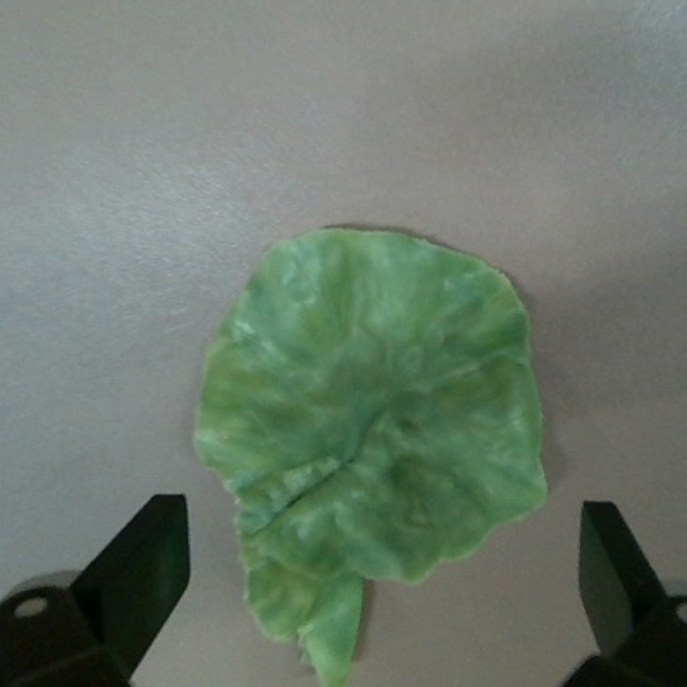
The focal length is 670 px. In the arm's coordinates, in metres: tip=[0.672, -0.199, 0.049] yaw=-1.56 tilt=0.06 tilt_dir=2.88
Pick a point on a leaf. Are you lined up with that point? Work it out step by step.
Leaf: pixel (371, 412)
Where the gripper would land: (396, 460)
Gap right in the image ≈ -0.008 m
Gap up in the image ≈ 0.015 m
Image right, in the arm's axes = (cos(yaw), sin(yaw)) = (cos(-1.56), sin(-1.56)) = (0.011, -1.000)
Image up, in the arm's axes = (-sin(yaw), cos(yaw)) = (1.000, 0.011)
Move = gap right · image right + gap up · image up = -0.008 · (0.011, -1.000) + 0.015 · (1.000, 0.011) = (0.015, 0.008) m
Target = tip + move = (0.672, -0.199) + (0.015, 0.008) = (0.687, -0.191) m
Distance to move = √(0.015² + 0.008²) = 0.017 m
Lined up (within 0.02 m)? 0.017 < 0.02, so yes
